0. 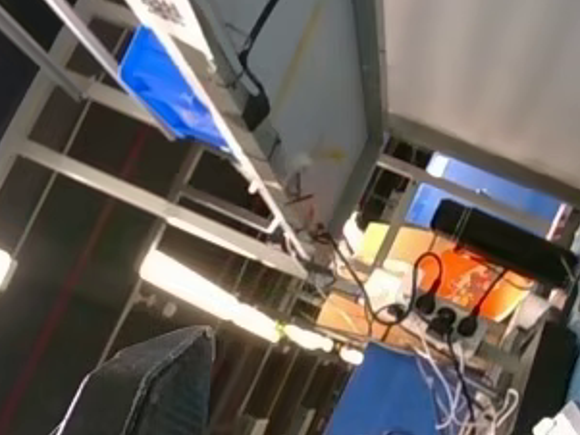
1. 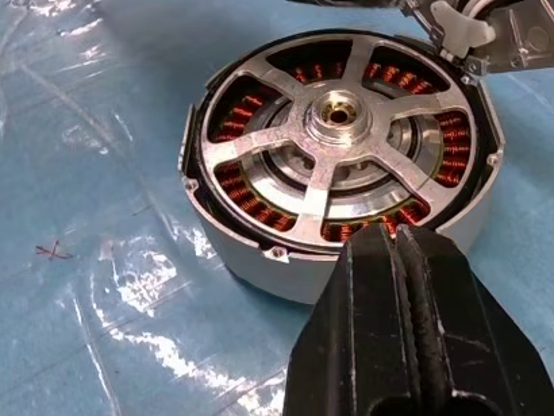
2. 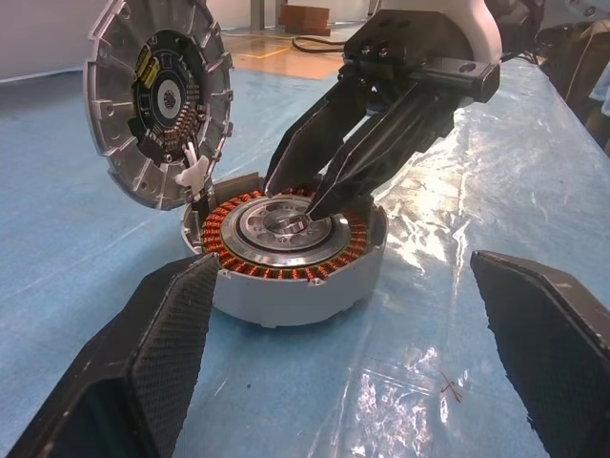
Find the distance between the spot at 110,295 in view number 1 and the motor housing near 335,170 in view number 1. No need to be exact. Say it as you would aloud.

Four inches.

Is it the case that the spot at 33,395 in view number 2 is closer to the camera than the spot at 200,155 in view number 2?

Yes.

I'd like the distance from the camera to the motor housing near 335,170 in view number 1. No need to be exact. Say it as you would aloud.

Six inches.

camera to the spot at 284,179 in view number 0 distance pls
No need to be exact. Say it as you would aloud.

Thirty-five inches.

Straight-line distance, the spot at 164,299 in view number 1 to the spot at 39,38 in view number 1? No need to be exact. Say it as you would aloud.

Seven inches.

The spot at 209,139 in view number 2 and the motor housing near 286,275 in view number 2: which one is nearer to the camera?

The motor housing near 286,275 in view number 2.

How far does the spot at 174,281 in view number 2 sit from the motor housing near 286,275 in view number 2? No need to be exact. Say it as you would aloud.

Three inches.

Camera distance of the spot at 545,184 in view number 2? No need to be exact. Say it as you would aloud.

Thirteen inches.

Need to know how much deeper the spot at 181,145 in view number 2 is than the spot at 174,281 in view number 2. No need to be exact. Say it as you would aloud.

Four inches.

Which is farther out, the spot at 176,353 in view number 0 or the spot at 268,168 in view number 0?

The spot at 268,168 in view number 0.

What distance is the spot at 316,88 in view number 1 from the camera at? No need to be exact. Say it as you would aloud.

Six inches.

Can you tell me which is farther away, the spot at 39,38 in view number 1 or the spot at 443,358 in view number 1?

The spot at 39,38 in view number 1.

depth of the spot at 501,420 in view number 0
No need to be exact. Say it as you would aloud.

Thirty-six inches.

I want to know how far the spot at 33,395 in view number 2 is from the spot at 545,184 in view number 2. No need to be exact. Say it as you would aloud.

Fifteen inches.

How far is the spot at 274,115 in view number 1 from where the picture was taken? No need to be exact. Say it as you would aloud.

Six inches.

